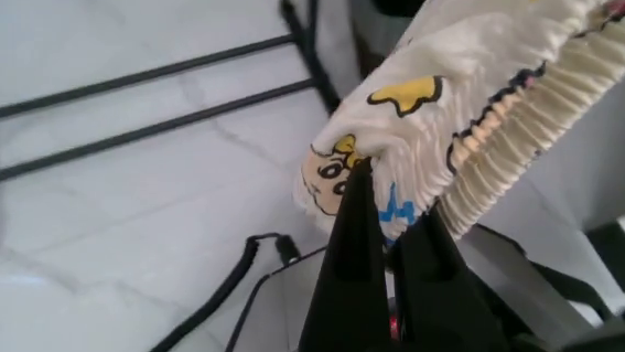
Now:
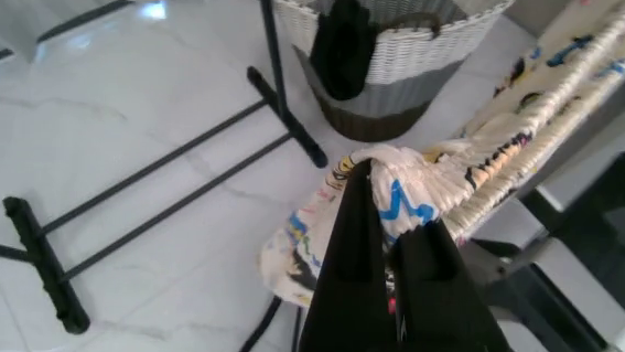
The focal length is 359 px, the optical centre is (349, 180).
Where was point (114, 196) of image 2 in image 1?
[77, 102]
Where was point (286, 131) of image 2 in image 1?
[307, 77]
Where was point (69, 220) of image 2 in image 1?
[13, 115]
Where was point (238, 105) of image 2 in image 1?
[258, 36]
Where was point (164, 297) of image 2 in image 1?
[96, 239]
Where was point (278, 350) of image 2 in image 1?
[219, 346]
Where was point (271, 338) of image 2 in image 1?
[217, 329]
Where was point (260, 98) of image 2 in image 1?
[286, 33]
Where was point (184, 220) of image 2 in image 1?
[153, 150]
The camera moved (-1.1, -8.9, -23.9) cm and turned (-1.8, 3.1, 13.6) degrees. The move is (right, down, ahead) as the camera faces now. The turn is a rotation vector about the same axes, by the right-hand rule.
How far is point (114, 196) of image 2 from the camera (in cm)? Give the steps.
Same point in image 1: (77, 102)
Lens distortion: small
With the camera's turn undone = (77, 102) rotated by (1.8, -3.1, -13.6) degrees = (31, 158)
Shift in x = 31 - 114 = -83 px
Pixels from centre = 31 - 349 = -318 px
Depth = (focal length × move right - pixels from centre × move ahead) / shift = (359 × (-1.1) - (-318) × (-23.9)) / (-83) = (-394.9 - 7600.2) / (-83) = -7995.1 / (-83) = 96.3 cm
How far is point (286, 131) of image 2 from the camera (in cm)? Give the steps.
Same point in image 1: (307, 77)
Lens distortion: small
With the camera's turn undone = (307, 77) rotated by (1.8, -3.1, -13.6) degrees = (262, 79)
Shift in y = 79 - 131 = -52 px
Pixels from centre = 79 - 180 = -101 px
Depth = (focal length × move down - pixels from centre × move ahead) / shift = (359 × (-8.9) - (-101) × (-23.9)) / (-52) = (-3195.1 - 2413.9) / (-52) = -5609 / (-52) = 107.9 cm
